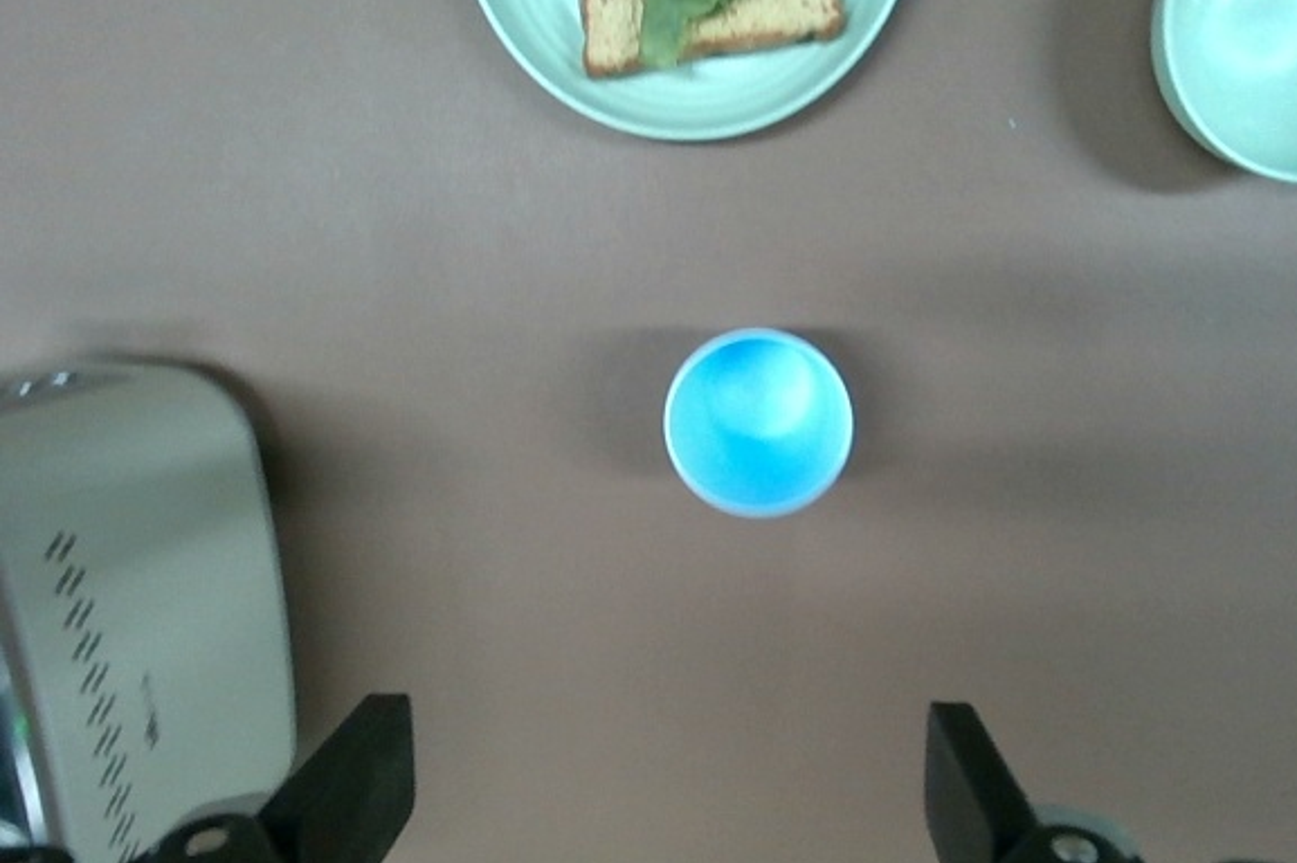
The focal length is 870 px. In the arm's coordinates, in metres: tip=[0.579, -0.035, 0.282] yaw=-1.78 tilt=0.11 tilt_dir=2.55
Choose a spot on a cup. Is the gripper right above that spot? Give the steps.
Cup: at (756, 407)
Spot straight below the gripper: (728, 443)
Offset right in the picture ≈ 0.013 m
Offset up in the picture ≈ 0.014 m
Picture right, in the arm's axes = (cos(yaw), sin(yaw)) = (cos(-1.78), sin(-1.78)) = (-0.208, -0.978)
Picture up, in the arm's axes = (-sin(yaw), cos(yaw)) = (0.978, -0.208)
Move = offset right · picture right + offset up · picture up = 0.013 · (-0.208, -0.978) + 0.014 · (0.978, -0.208) = (0.011, -0.016) m
Target = tip + move = (0.579, -0.035) + (0.011, -0.016) = (0.590, -0.051) m
Length of the move = √(0.011² + (-0.016)²) = 0.019 m
Lined up (within 0.02 m)? 0.019 < 0.02, so yes
